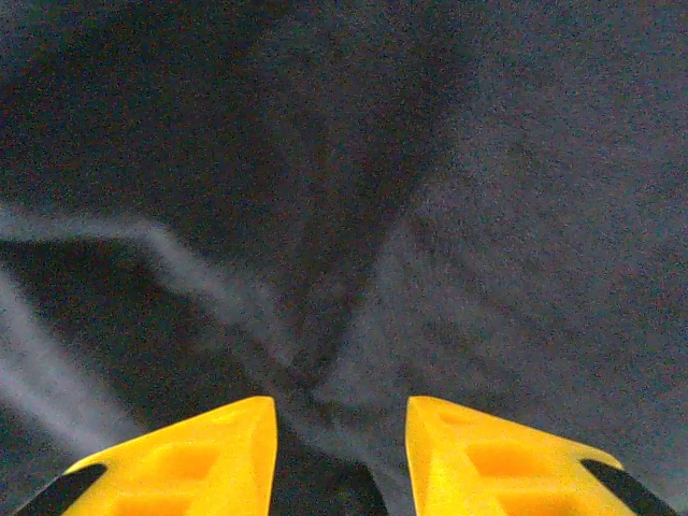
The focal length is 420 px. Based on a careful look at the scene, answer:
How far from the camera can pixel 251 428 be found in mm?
74

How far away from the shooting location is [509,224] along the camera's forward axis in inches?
6.91

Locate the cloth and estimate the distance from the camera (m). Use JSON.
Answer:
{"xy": [484, 215], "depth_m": 0.169}

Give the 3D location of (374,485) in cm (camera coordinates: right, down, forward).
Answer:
(1.7, 10.6, 19.6)

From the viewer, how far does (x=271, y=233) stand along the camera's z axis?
0.443 feet

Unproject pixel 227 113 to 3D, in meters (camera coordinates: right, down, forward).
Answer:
(-0.031, -0.041, 0.118)

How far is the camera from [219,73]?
11.4 centimetres

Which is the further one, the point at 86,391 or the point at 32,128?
the point at 86,391

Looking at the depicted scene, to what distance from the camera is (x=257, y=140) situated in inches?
4.85

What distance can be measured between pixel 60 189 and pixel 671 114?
225 millimetres

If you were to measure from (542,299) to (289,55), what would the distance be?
157mm

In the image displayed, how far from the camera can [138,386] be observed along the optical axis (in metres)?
0.139

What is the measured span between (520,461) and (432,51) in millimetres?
117

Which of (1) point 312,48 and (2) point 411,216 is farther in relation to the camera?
(2) point 411,216

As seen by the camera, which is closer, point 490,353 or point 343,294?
point 343,294

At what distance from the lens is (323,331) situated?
0.158 m

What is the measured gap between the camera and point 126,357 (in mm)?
134

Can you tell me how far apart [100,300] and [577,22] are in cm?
18.4
